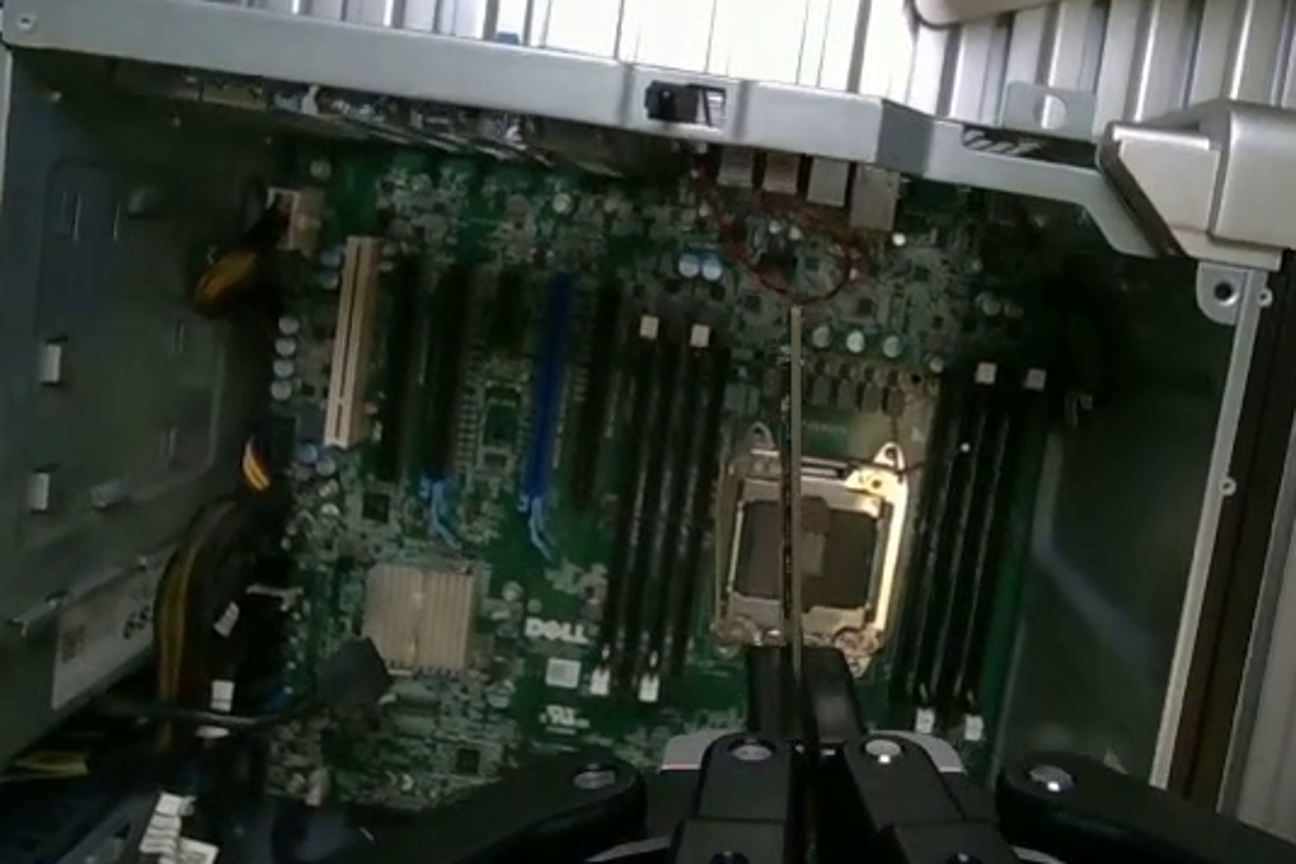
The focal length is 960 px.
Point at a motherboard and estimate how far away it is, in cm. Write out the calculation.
Position in the image: (530, 362)
Edge pixels: (291, 476), (1036, 486)
Size in the image = √((1036 - 291)² + (486 - 476)²) = 745 px
Real size ≈ 31.1 cm
Depth = focal length × real size / size in the image = 960 × 31.1 / 745 = 40.1 cm
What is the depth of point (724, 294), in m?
0.397
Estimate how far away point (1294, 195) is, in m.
0.242
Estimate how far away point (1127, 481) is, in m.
0.325
